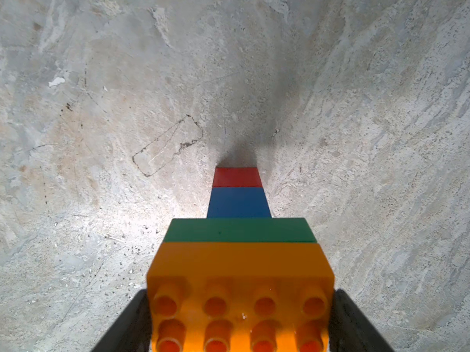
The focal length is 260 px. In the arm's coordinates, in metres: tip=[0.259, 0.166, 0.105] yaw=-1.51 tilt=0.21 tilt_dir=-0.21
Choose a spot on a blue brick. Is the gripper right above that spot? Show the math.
Blue brick: at (235, 202)
Going straight down, the gripper lands at: (240, 306)
Error right in the picture ≈ 0.001 m
Error up in the picture ≈ 0.013 m
Picture right, in the arm's axes = (cos(yaw), sin(yaw)) = (cos(-1.51), sin(-1.51)) = (0.061, -0.998)
Picture up, in the arm's axes = (-sin(yaw), cos(yaw)) = (0.998, 0.061)
Move = error right * picture right + error up * picture up = 0.001 * (0.061, -0.998) + 0.013 * (0.998, 0.061) = (0.013, 0.000) m
Goal = tip + move = (0.259, 0.166) + (0.013, 0.000) = (0.272, 0.166) m
Length of the move = sqrt(0.013^2 + 0.000^2) = 0.013 m
Lined up (within 0.02 m)? 0.013 < 0.02, so yes
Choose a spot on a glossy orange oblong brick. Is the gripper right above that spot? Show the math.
Glossy orange oblong brick: at (243, 298)
Going straight down, the gripper lands at: (240, 306)
Error right in the picture ≈ 0.000 m
Error up in the picture ≈ 0.008 m
Picture right, in the arm's axes = (cos(yaw), sin(yaw)) = (cos(-1.51), sin(-1.51)) = (0.061, -0.998)
Picture up, in the arm's axes = (-sin(yaw), cos(yaw)) = (0.998, 0.061)
Move = error right * picture right + error up * picture up = 0.000 * (0.061, -0.998) + 0.008 * (0.998, 0.061) = (0.008, 0.000) m
Goal = tip + move = (0.259, 0.166) + (0.008, 0.000) = (0.267, 0.166) m
Length of the move = sqrt(0.008^2 + 0.000^2) = 0.008 m
Lined up (within 0.02 m)? 0.008 < 0.02, so yes
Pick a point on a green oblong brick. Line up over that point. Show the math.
Green oblong brick: at (188, 230)
Going straight down, the gripper lands at: (240, 306)
Error right in the picture ≈ -0.020 m
Error up in the picture ≈ 0.019 m
Picture right, in the arm's axes = (cos(yaw), sin(yaw)) = (cos(-1.51), sin(-1.51)) = (0.061, -0.998)
Picture up, in the arm's axes = (-sin(yaw), cos(yaw)) = (0.998, 0.061)
Move = error right * picture right + error up * picture up = -0.020 * (0.061, -0.998) + 0.019 * (0.998, 0.061) = (0.018, 0.021) m
Goal = tip + move = (0.259, 0.166) + (0.018, 0.021) = (0.277, 0.187) m
Length of the move = sqrt(0.018^2 + 0.021^2) = 0.028 m
Lined up to begin with (within 0.02 m)? 0.028 >= 0.02, so no
